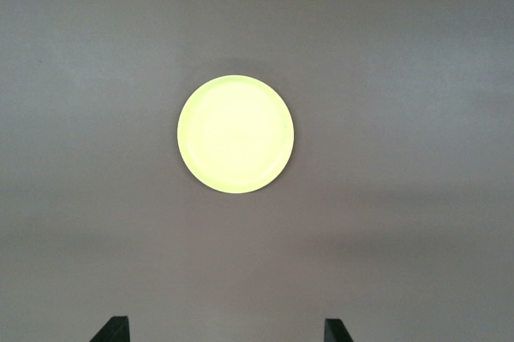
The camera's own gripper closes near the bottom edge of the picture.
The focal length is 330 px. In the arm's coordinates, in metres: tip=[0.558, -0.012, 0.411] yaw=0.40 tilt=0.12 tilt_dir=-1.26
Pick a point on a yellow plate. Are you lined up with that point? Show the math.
Yellow plate: at (236, 127)
Where the gripper would land: (245, 187)
Offset right in the image ~ -0.016 m
Offset up in the image ~ 0.097 m
Image right, in the arm's axes = (cos(yaw), sin(yaw)) = (cos(0.40), sin(0.40)) = (0.921, 0.389)
Image up, in the arm's axes = (-sin(yaw), cos(yaw)) = (-0.389, 0.921)
Move = offset right * image right + offset up * image up = -0.016 * (0.921, 0.389) + 0.097 * (-0.389, 0.921) = (-0.052, 0.083) m
New position = tip + move = (0.558, -0.012) + (-0.052, 0.083) = (0.506, 0.071) m
Distance to move = sqrt((-0.052)**2 + 0.083**2) = 0.098 m
Lined up (within 0.02 m)? 0.098 >= 0.02, so no
